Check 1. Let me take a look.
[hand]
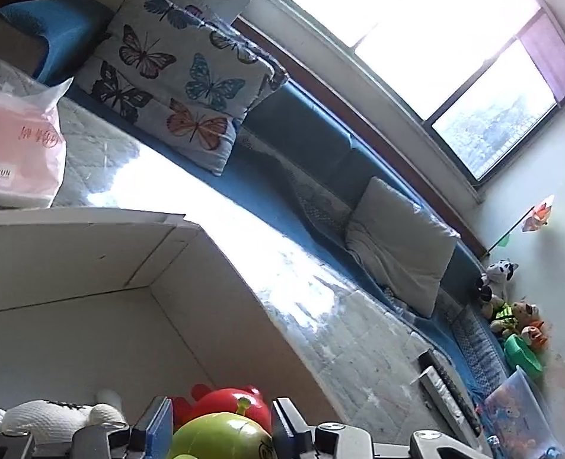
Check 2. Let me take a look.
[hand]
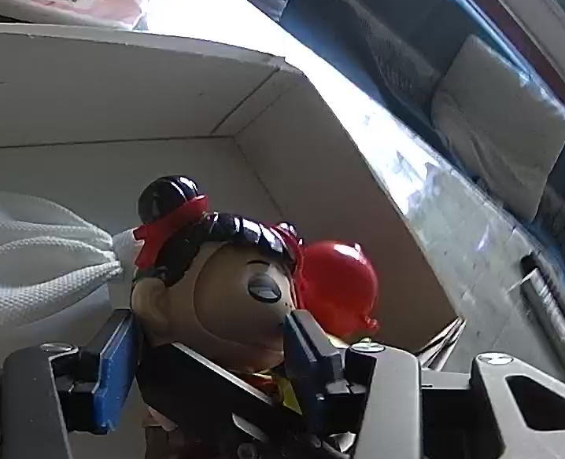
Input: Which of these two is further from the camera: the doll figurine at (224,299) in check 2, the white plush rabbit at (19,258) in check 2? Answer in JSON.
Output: {"answer": "white plush rabbit"}
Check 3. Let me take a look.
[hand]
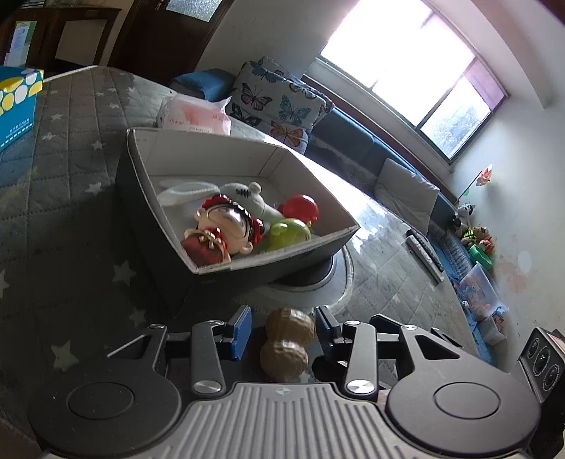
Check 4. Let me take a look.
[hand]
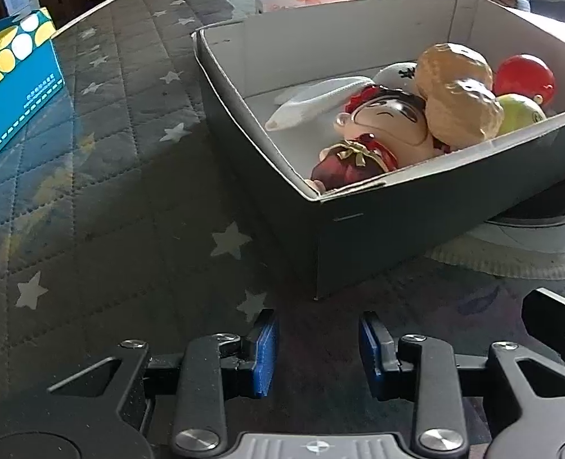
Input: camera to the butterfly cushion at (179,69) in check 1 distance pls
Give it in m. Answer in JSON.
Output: {"answer_m": 1.44}
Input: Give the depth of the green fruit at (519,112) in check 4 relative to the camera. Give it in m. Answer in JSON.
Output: {"answer_m": 0.21}
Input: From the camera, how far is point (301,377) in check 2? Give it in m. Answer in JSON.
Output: {"answer_m": 0.12}
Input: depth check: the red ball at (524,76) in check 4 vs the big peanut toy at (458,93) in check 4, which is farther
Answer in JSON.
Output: {"answer": "red ball"}
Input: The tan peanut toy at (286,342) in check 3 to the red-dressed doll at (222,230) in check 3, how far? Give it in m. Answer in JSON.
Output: {"answer_m": 0.12}
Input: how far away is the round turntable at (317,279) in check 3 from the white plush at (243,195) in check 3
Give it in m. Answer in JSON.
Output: {"answer_m": 0.15}
